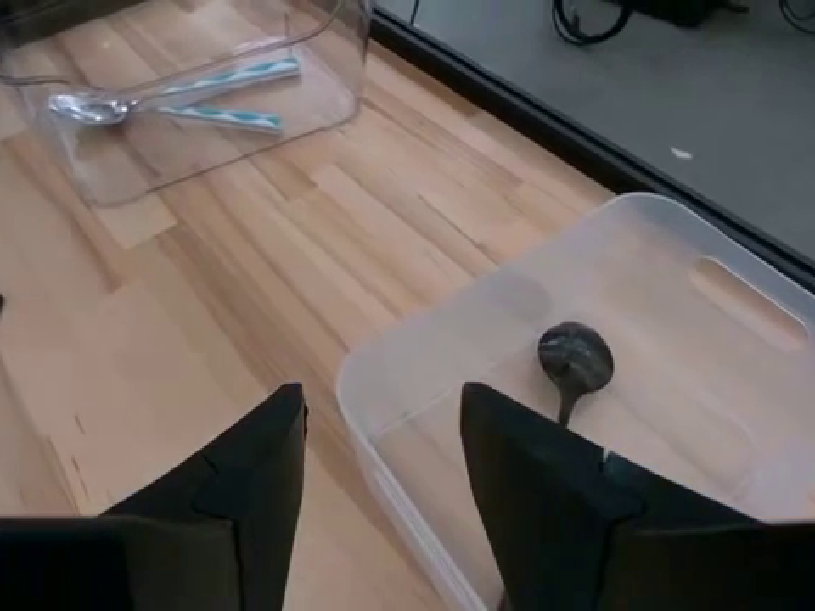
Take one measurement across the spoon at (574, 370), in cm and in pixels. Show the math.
Real size ≈ 3.6 cm
Opposite edges: (550, 378), (612, 359)
Apparent size = √((612 - 550)² + (378 - 359)²) = 65 px
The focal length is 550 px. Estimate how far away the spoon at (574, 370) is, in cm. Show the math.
Distance = focal length × real size / apparent size = 550 × 3.6 / 65 = 30.5 cm
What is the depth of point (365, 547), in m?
0.259
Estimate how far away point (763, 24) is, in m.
2.004
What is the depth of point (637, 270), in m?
0.349
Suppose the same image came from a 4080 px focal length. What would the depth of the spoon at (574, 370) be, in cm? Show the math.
Distance = focal length × real size / apparent size = 4080 × 3.6 / 65 = 226.0 cm
